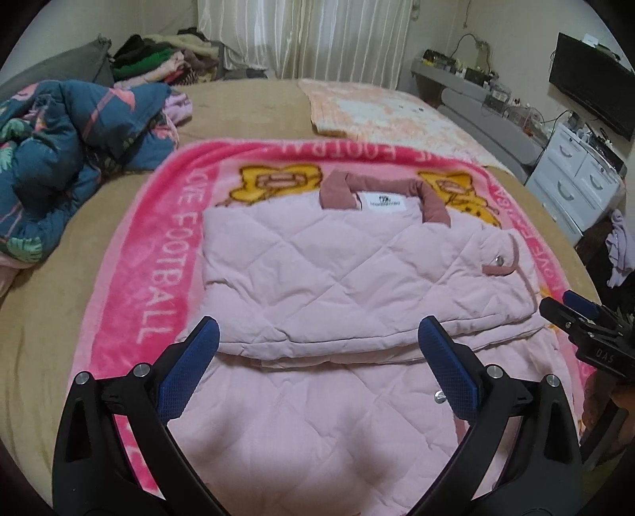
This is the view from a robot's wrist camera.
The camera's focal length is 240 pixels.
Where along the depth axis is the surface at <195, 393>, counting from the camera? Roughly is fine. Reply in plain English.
In this image, the depth of the surface at <195, 393> is roughly 19cm.

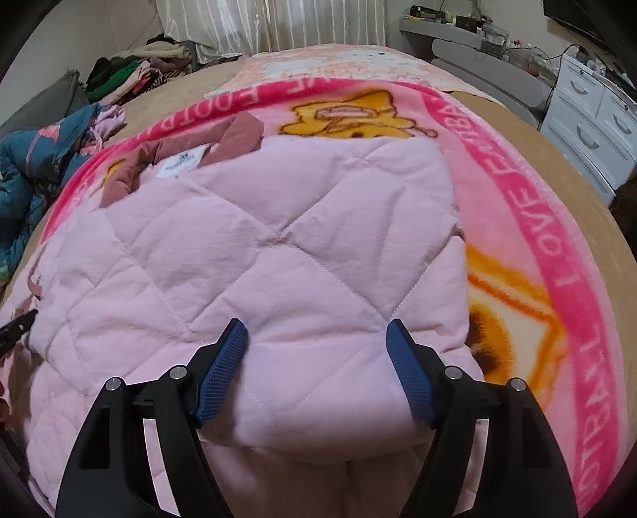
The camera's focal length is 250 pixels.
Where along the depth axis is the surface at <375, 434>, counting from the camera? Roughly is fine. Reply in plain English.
In this image, the depth of the surface at <375, 434> is roughly 7cm.

